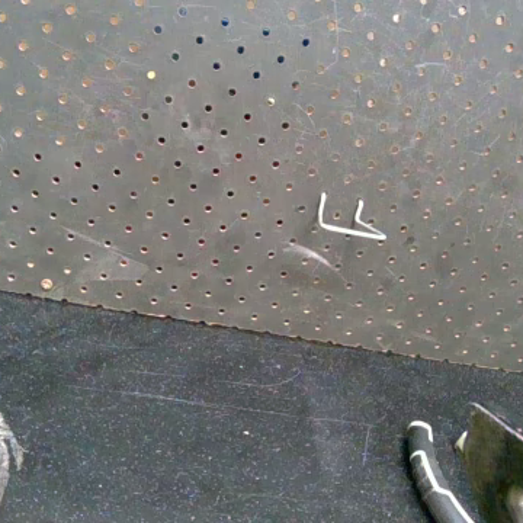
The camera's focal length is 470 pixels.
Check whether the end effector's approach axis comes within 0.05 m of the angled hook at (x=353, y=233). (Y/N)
N.
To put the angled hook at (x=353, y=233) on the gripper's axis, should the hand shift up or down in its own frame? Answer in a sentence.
To aim directly at the angled hook at (x=353, y=233), the end effector must shift, in its own frame, down.
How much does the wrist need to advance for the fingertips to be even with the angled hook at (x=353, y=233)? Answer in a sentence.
Along the gripper's pointing direction, the angled hook at (x=353, y=233) lies ahead of the fingertips by 10.2 in.
